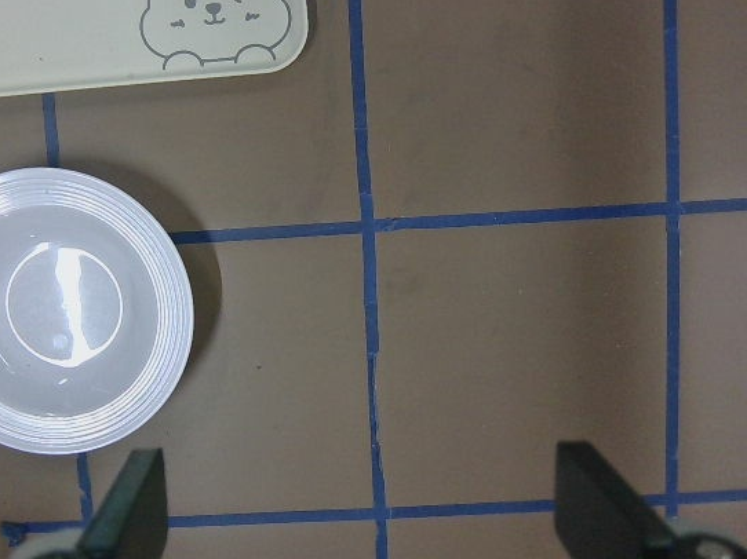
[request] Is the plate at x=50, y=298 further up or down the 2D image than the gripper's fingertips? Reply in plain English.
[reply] The plate at x=50, y=298 is further up in the 2D image.
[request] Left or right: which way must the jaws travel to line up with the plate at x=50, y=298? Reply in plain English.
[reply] Left for the plate at x=50, y=298.
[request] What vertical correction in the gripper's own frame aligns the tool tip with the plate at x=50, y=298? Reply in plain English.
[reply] Go 1.5 inches down.
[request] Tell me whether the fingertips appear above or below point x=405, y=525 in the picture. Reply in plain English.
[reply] In the picture, the fingertips are above point x=405, y=525.
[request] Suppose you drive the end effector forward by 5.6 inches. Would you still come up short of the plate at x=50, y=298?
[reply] Yes
